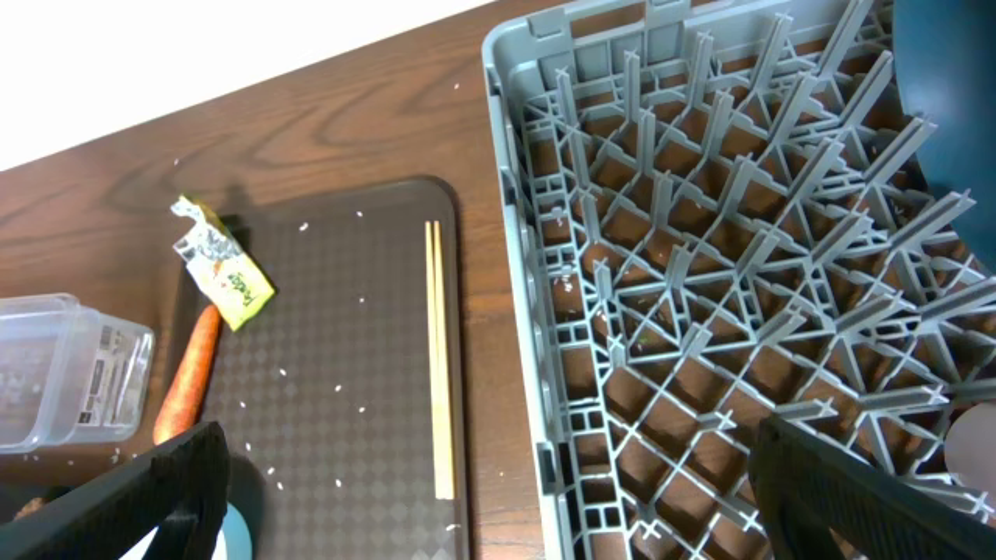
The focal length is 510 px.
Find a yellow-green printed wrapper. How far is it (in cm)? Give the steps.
Location: (229, 279)
Endpoints: (192, 276), (236, 241)
Apparent size = √((236 - 192)² + (276 - 241)²) = 56 px
Real size ≈ 5.6 cm
Depth = focal length · real size / apparent size = 510 · 5.6 / 56 = 51.0 cm
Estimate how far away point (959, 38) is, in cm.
33.9
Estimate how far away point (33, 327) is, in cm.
46.1
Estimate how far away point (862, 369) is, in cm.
34.6
